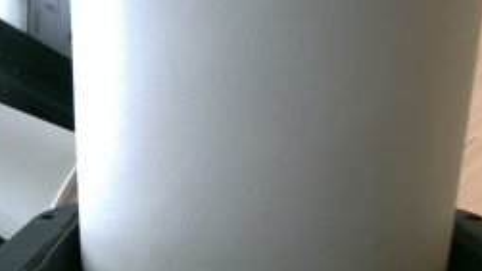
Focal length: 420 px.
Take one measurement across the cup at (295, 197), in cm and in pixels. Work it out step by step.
Real size ≈ 6.5 cm
Edges: (79, 197), (454, 197)
Size in the image = 454 - 79 = 375 px
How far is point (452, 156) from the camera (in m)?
0.068
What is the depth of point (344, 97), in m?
0.057
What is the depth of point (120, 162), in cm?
6.6
